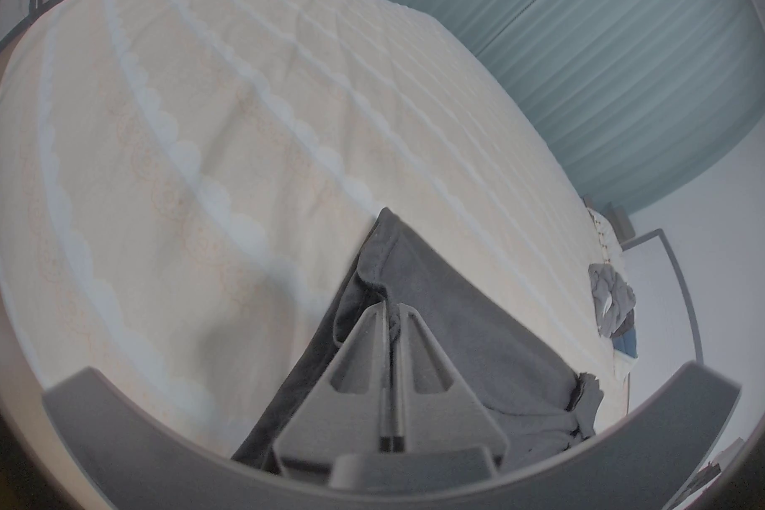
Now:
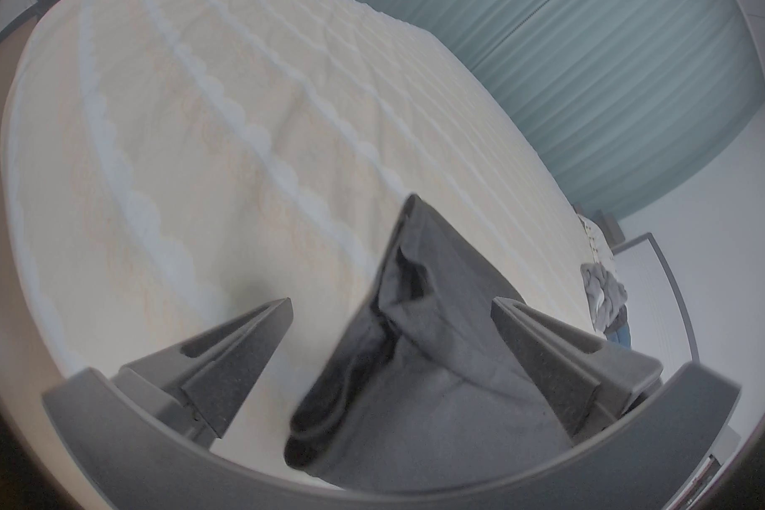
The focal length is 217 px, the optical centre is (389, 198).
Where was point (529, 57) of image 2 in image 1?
[537, 42]
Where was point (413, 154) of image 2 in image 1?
[391, 156]
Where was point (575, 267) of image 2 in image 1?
[583, 269]
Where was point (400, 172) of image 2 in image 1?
[370, 181]
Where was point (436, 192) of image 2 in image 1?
[417, 202]
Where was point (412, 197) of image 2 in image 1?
[383, 211]
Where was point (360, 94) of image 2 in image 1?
[328, 87]
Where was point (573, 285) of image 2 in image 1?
[580, 290]
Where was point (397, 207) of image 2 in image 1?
[360, 226]
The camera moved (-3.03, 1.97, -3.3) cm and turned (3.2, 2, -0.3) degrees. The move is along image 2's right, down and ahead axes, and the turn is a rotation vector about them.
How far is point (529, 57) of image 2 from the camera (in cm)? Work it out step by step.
In image 1: (537, 42)
Lens distortion: too large to triangulate
Estimated depth ≈ 108.5 cm
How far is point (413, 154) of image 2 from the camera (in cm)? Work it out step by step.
In image 1: (391, 156)
Lens distortion: small
Corrected for the turn = (391, 156) rotated by (-3.2, -2, 0.3) degrees = (384, 168)
Parallax in x = 384 − 413 = -29 px
Pixels from centre = 384 − 389 = -5 px
Depth = (focal length × move right − pixels from centre × move ahead) ÷ parallax = (217 × (-3.03) − (-5) × (-3.3)) ÷ (-29) = (-657.51 − 16.5) ÷ (-29) = -674.01 ÷ (-29) = 23.2 cm
